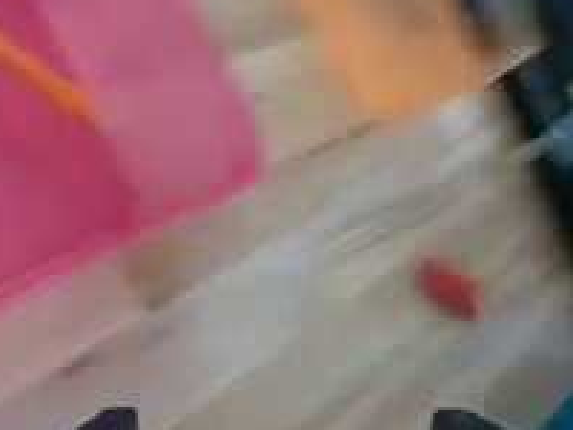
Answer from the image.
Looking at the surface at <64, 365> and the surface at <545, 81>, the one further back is the surface at <545, 81>.
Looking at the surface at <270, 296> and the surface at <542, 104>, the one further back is the surface at <542, 104>.
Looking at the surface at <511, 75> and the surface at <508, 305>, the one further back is the surface at <511, 75>.
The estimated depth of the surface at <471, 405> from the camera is 52 cm.
